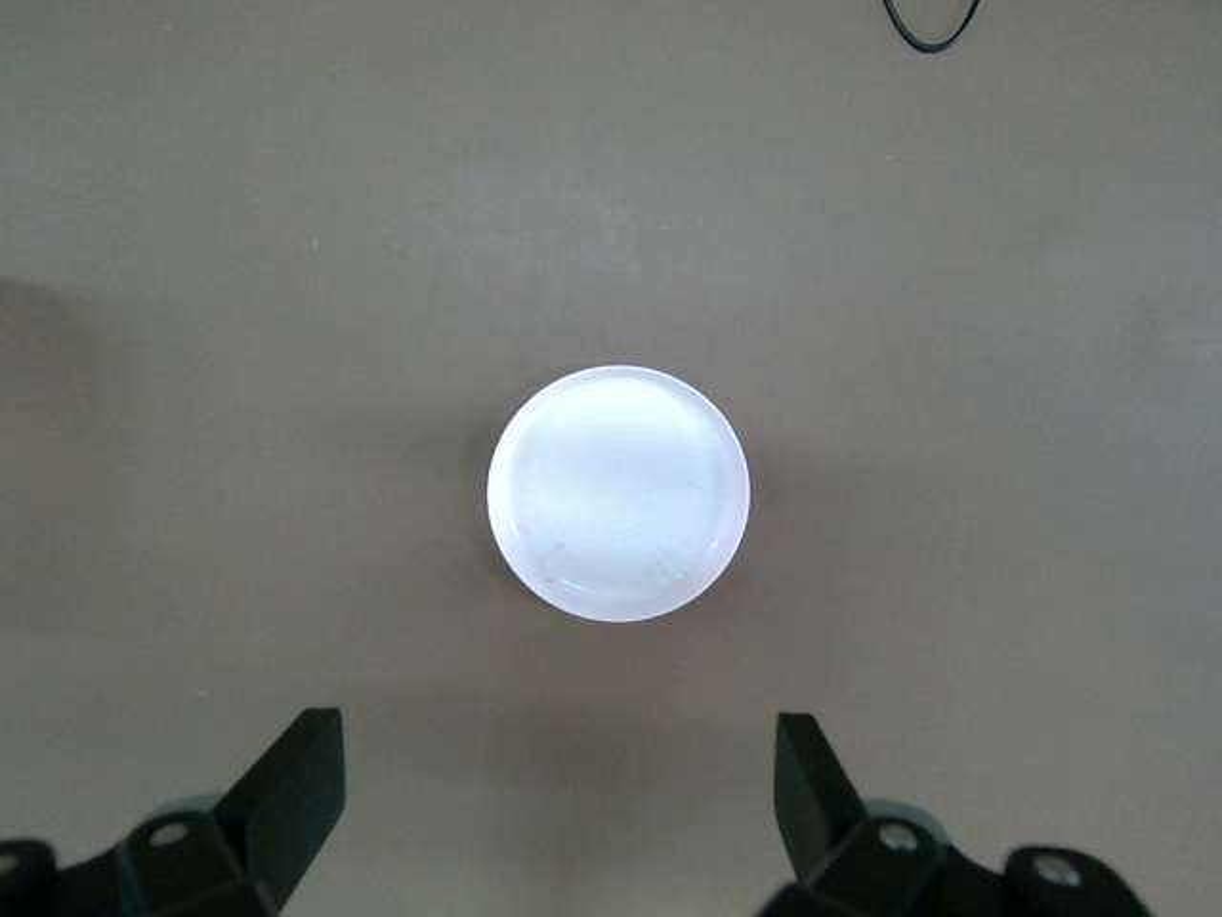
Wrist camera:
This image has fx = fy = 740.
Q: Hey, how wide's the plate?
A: Roughly 18.5 cm.
